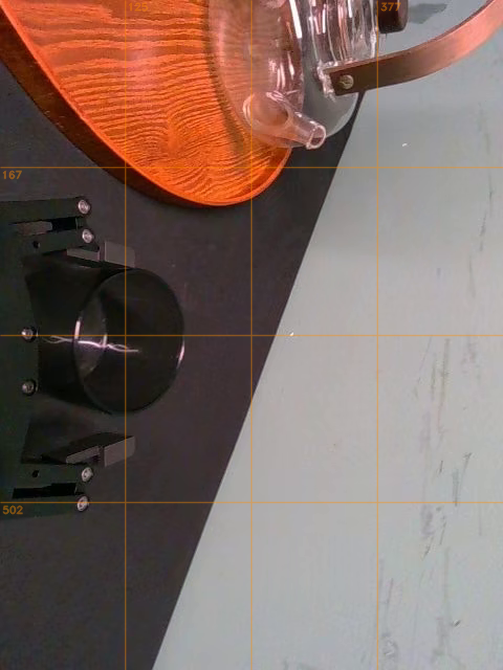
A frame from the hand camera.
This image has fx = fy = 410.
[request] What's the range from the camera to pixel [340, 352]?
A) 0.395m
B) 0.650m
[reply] A
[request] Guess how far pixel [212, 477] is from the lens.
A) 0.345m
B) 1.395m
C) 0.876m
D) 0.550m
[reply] A
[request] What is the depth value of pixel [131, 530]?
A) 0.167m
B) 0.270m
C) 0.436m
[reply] B
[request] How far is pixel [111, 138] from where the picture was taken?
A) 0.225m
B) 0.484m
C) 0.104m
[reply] A
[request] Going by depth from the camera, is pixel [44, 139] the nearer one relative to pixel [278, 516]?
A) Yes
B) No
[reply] A
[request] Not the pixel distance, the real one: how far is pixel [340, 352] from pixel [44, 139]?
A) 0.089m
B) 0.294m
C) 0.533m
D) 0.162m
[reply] B
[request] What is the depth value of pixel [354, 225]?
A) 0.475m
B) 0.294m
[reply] A
